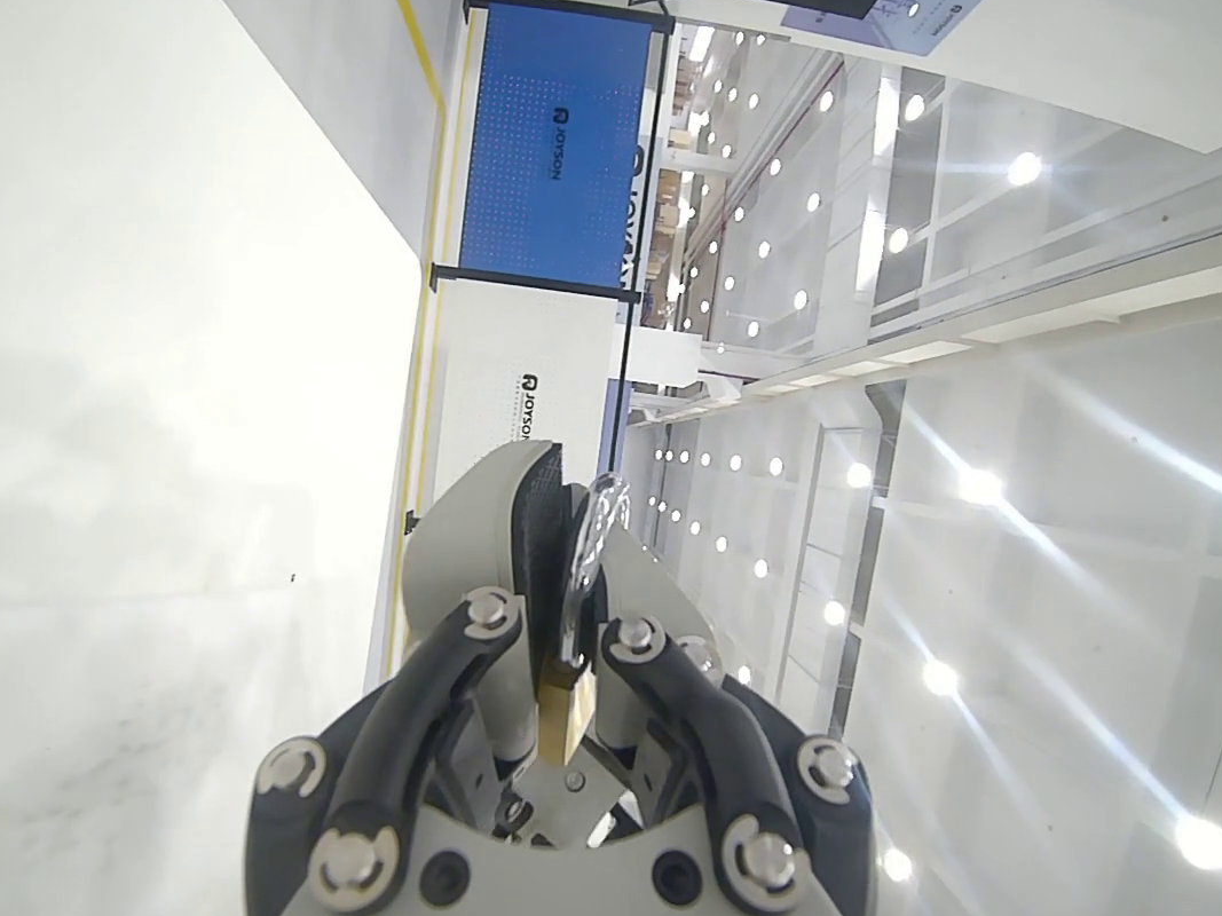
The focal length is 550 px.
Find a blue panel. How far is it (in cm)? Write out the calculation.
Position in the image: (549, 156)
Edges: (535, 275), (569, 13)
Apparent span = √((569 - 535)² + (275 - 13)²) = 264 px
Actual span ≈ 140.9 cm
Depth = focal length × actual span / apparent span = 550 × 140.9 / 264 = 293.5 cm
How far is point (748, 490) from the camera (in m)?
8.209
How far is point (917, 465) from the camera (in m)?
6.186
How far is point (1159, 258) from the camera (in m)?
3.176
